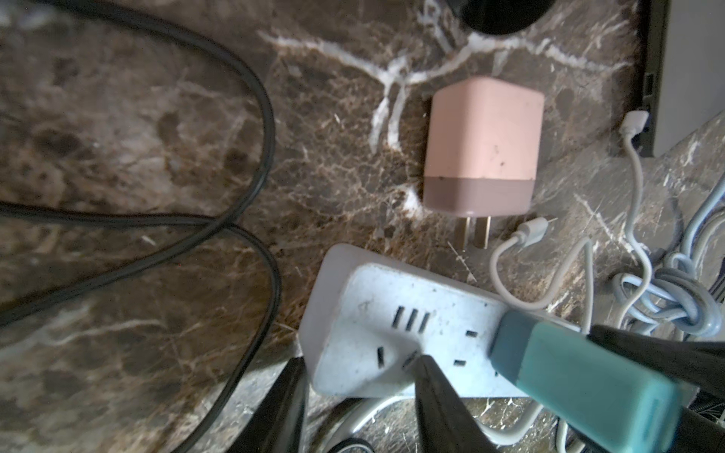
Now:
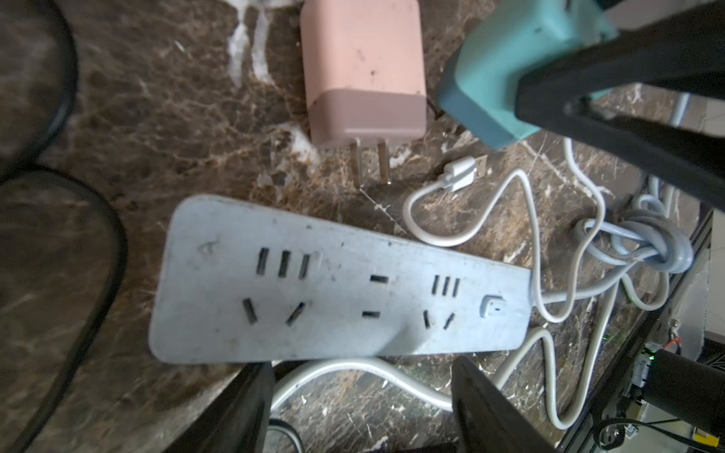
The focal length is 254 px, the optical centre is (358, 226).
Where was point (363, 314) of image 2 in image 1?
[454, 362]
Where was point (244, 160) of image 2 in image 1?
[366, 216]
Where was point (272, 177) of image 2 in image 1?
[384, 231]
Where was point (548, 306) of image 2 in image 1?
hidden
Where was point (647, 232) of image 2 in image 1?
[679, 293]
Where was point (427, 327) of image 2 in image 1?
[496, 375]
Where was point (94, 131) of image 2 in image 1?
[264, 191]
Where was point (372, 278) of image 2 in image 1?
[467, 332]
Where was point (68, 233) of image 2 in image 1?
[233, 274]
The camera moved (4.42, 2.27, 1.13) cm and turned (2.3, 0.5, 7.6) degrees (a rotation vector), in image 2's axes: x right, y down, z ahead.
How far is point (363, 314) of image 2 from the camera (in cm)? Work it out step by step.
In image 1: (454, 362)
Lens distortion: small, but non-square pixels can throw off triangulation
Depth ≈ 9.1 cm
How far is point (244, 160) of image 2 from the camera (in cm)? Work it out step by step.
In image 1: (366, 216)
Lens distortion: small
With the camera's turn undone = (366, 216) rotated by (-2.3, -0.5, -7.6) degrees = (363, 225)
Shift in x = 363 − 244 = 119 px
Pixels from centre = 363 − 358 = 5 px
Depth = (focal length × move right − pixels from centre × move ahead) / shift = (254 × 4.42 − 5 × 1.13) / 119 = (1122.68 − 5.65) / 119 = 1117.03 / 119 = 9.4 cm
